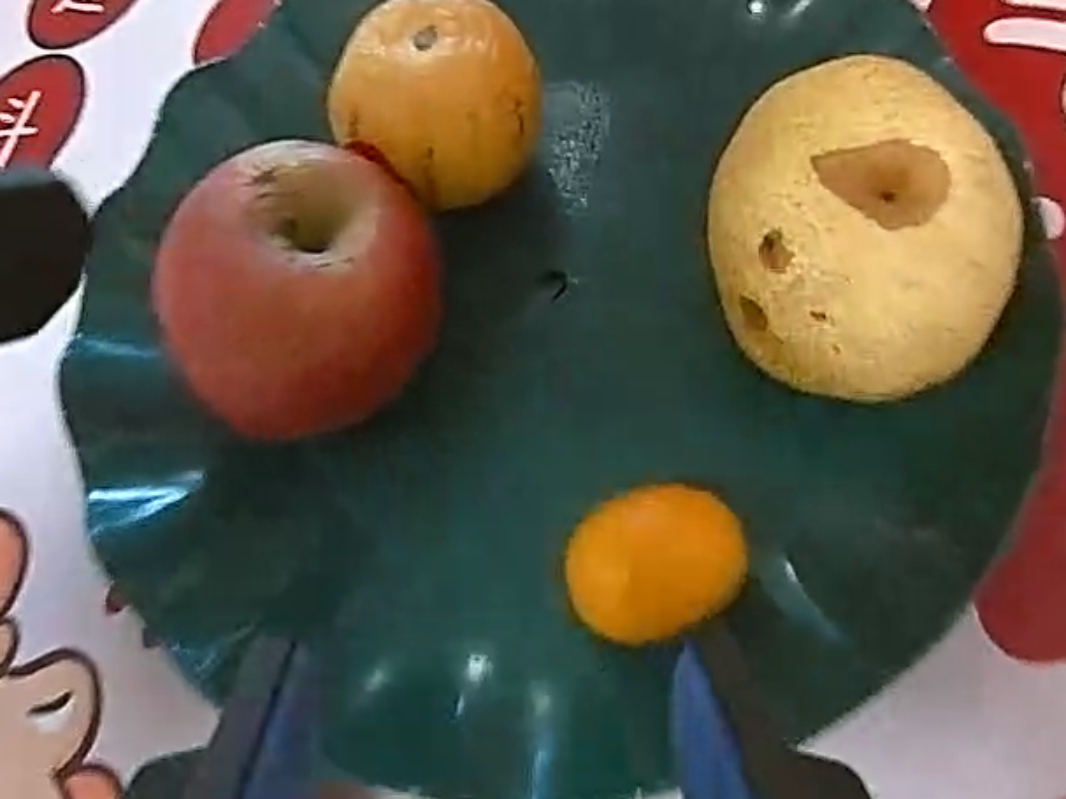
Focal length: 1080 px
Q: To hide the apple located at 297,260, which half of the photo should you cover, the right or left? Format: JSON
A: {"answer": "left"}
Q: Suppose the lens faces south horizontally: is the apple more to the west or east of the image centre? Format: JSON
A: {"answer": "east"}
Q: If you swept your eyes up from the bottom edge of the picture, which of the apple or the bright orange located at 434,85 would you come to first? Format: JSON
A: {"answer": "the apple"}
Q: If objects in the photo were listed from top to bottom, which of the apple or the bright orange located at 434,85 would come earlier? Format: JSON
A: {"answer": "the bright orange"}
